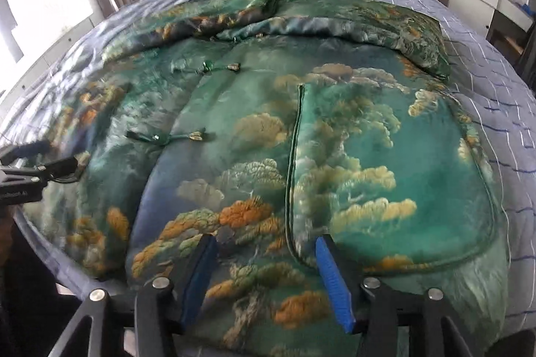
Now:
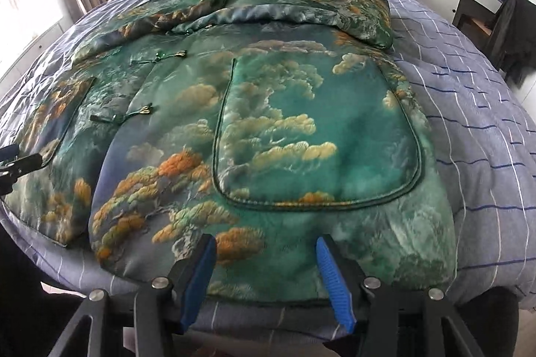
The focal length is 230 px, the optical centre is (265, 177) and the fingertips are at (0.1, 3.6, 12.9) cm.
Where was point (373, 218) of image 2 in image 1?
[451, 281]
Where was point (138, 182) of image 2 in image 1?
[192, 227]
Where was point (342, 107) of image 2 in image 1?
[420, 158]
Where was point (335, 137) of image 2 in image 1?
[415, 193]
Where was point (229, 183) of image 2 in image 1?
[307, 248]
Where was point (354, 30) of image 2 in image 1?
[417, 56]
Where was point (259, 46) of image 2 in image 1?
[326, 71]
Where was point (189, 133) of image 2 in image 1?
[255, 175]
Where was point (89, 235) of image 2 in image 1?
[126, 275]
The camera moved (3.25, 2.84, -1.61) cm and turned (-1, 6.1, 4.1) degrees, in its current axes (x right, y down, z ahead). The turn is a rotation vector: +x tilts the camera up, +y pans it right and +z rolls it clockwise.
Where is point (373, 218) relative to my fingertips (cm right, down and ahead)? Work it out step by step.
Match in image 1: (451, 281)
Lens distortion: too large to triangulate
Depth by eye ≈ 11.3 cm
Right of the camera ≈ 5.9 cm
Down from the camera ≈ 2.2 cm
From the fingertips = (right, down, depth) - fingertips = (5.9, 2.2, 11.3) - (0.1, 3.6, 12.9) = (5.8, -1.4, -1.6) cm
Would closing now pinch that exact spot? no
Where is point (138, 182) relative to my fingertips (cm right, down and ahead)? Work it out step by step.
Match in image 1: (192, 227)
Lens distortion: large, but it mostly cancels out here
With the camera's turn undone = (192, 227) rotated by (1, -6.1, -4.1) degrees = (168, 231)
Parallax in y = 231 - 182 = 49 px
Pixels from centre = 231 - 177 = 54 px
Depth = (focal length · move down - pixels from centre · move ahead) / parallax = (230 · 2.84 - 54 · (-1.61)) / 49 = (653.2 - (-86.94)) / 49 = 740.14 / 49 = 15.1 cm
Right of the camera ≈ -9.3 cm
Down from the camera ≈ 0.4 cm
From the fingertips = (right, down, depth) - fingertips = (-9.3, 0.4, 15.1) - (0.1, 3.6, 12.9) = (-9.4, -3.2, 2.2) cm
Would closing now pinch that exact spot? no
